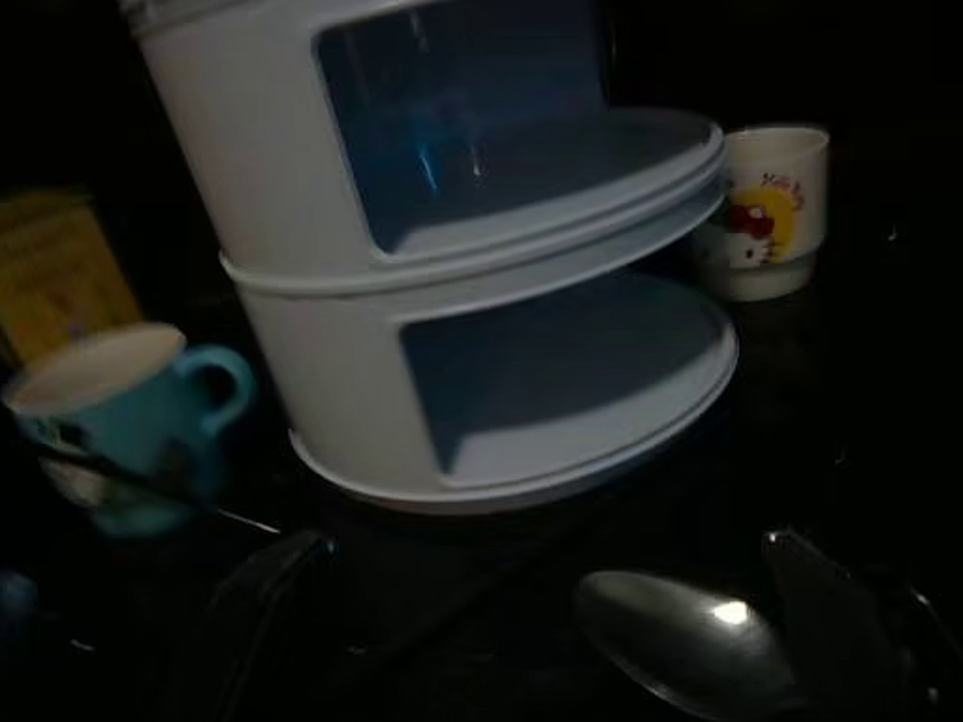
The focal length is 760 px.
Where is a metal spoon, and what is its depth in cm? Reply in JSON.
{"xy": [696, 647], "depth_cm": 22.5}
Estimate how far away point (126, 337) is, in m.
0.39
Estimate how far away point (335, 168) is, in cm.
25.3
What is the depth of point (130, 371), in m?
0.36
